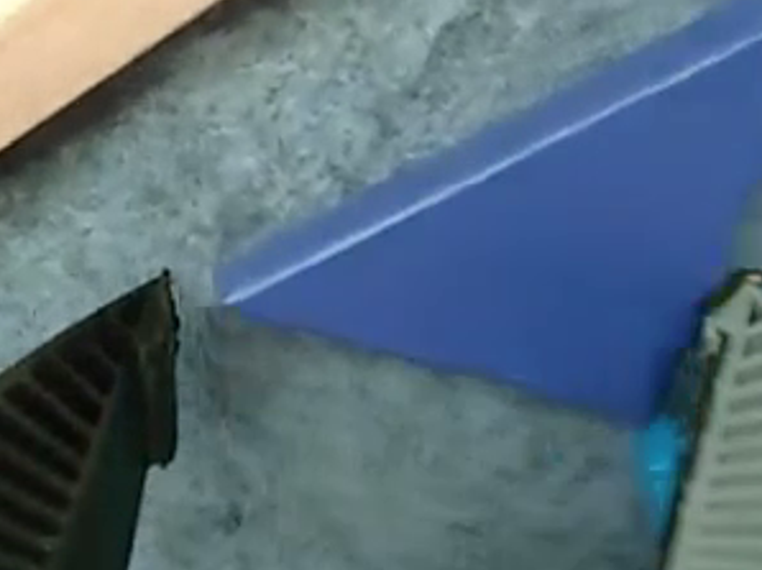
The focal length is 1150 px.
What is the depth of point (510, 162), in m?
0.108
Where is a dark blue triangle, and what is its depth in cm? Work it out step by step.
Location: (574, 236)
Edge pixels: (513, 115), (656, 395)
Size in the image = √((656 - 513)² + (395 - 115)²) = 314 px
True size ≈ 3.2 cm
Distance = focal length × true size / size in the image = 1150 × 3.2 / 314 = 11.7 cm
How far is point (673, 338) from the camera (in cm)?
11.4
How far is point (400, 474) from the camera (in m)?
0.132
